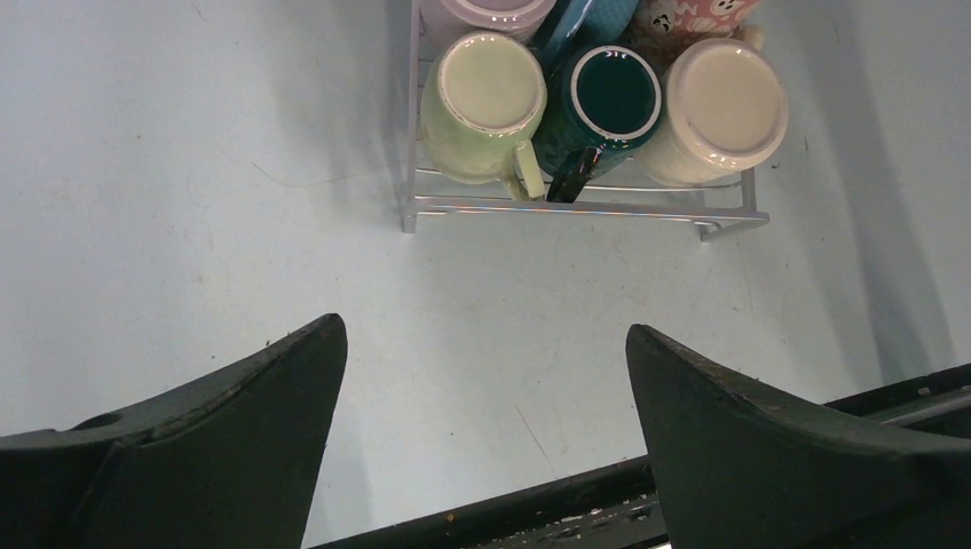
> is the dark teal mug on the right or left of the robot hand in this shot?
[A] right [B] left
A
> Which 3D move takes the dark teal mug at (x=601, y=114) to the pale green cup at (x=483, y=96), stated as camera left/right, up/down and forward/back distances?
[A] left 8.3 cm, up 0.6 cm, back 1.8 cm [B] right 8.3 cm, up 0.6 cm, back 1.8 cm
A
